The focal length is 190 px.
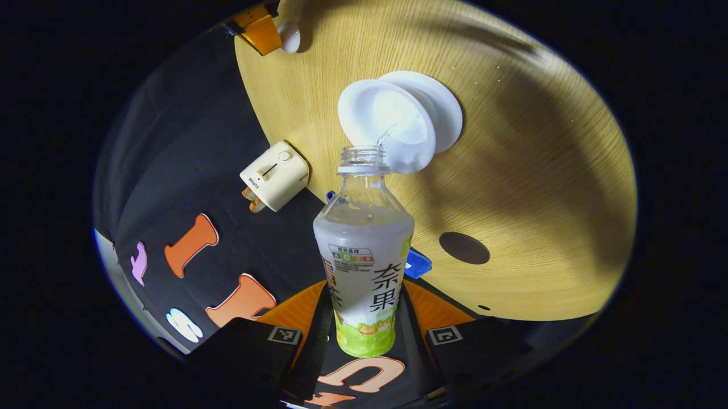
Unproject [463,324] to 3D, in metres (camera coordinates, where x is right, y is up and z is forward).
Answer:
(0.052, -0.069, 0.065)

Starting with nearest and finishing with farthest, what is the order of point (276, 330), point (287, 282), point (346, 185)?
point (276, 330), point (346, 185), point (287, 282)

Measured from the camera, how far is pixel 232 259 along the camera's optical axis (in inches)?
17.75

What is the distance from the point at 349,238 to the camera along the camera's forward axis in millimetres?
84

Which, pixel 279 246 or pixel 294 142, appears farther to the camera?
pixel 279 246

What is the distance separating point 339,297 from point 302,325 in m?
0.034

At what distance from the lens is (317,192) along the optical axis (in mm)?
554

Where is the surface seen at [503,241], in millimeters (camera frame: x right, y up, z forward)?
(190, -51, 193)

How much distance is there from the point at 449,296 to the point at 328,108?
0.715 m

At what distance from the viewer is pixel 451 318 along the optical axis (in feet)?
0.258

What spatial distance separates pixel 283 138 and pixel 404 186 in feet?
1.048

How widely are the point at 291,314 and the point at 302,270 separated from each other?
0.453 meters

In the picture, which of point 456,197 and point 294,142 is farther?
point 294,142

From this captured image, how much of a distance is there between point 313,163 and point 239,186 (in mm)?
381

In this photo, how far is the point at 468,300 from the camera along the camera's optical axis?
449 millimetres

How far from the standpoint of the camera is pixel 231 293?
400mm

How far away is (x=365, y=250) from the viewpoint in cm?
8.4

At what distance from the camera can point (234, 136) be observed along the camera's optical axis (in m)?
0.613

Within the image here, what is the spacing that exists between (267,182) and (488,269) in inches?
20.30

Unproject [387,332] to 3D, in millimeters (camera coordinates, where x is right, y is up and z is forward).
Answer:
(18, -116, 117)

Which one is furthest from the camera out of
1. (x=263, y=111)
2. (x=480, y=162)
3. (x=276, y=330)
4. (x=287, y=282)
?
(x=287, y=282)

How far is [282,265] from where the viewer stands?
48.7cm

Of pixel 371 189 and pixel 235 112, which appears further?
pixel 235 112
